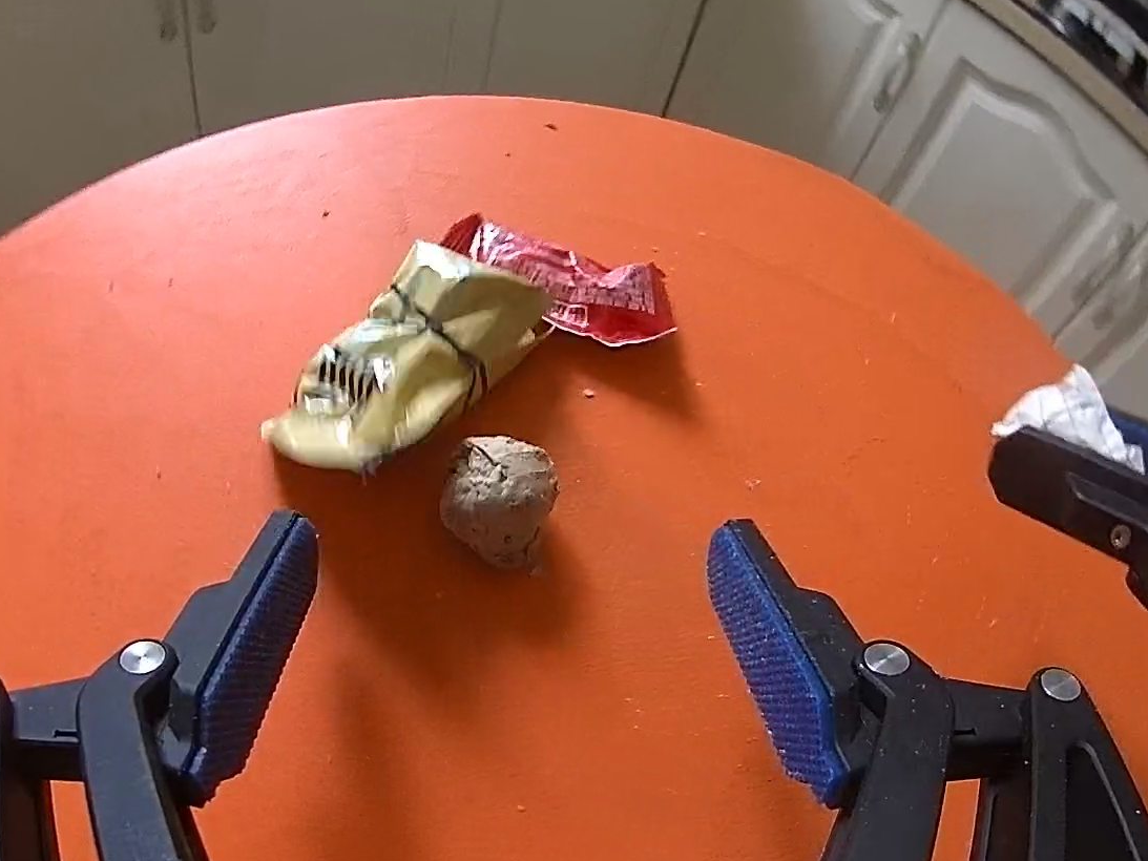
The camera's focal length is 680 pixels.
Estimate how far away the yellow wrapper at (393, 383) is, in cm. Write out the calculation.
True size ≈ 5.7 cm
Edge pixels: (317, 468), (498, 268)
Size in the image = √((498 − 317)² + (468 − 268)²) = 270 px
Distance from the camera = focal length × true size / size in the image = 680 × 5.7 / 270 = 14.4 cm
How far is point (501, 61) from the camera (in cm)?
70.2
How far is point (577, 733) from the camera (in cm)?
12.0
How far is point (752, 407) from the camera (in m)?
0.181
